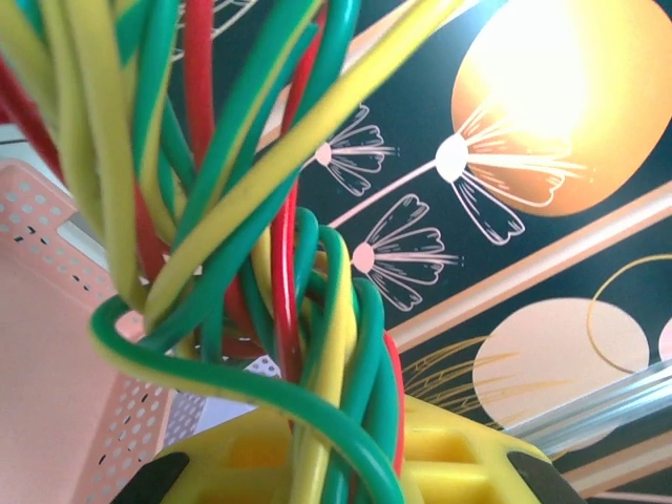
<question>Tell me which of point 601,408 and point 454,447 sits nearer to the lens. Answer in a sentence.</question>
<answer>That would be point 454,447.</answer>
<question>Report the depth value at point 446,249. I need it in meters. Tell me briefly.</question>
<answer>Somewhere near 0.558 m.</answer>
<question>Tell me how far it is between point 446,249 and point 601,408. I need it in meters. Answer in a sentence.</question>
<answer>The distance is about 0.346 m.</answer>
